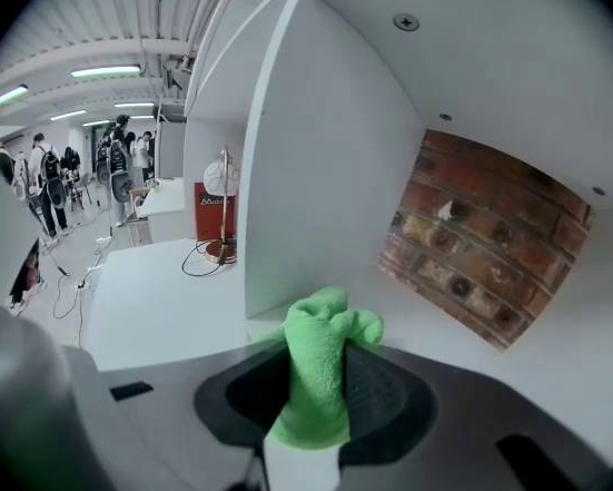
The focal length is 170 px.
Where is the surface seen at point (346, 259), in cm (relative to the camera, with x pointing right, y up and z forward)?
(4.9, -1.8, 20.2)

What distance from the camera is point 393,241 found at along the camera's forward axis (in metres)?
0.322

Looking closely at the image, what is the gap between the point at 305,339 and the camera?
0.092m

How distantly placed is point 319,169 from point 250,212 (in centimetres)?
5.3

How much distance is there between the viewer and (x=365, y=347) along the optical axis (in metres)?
0.085

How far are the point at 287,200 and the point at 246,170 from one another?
0.102ft

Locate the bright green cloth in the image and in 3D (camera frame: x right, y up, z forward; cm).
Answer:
(320, 352), at (0.8, -6.4, 8.9)

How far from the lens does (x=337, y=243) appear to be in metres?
0.169

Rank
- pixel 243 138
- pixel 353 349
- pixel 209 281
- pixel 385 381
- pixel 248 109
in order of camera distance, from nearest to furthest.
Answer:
pixel 385 381, pixel 353 349, pixel 248 109, pixel 209 281, pixel 243 138

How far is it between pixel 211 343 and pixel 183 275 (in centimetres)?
28.8

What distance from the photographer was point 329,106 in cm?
8.5

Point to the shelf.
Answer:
(565, 356)

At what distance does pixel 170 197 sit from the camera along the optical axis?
3.968 ft

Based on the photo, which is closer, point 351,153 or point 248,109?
point 351,153

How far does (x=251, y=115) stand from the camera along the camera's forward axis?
7.3cm

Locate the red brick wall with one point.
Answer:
[482,252]

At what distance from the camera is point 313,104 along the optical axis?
0.257 feet

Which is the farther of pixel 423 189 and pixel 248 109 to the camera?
pixel 248 109

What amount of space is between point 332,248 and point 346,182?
0.219ft

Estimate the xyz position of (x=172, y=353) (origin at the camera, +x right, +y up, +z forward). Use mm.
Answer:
(-320, -247, 295)
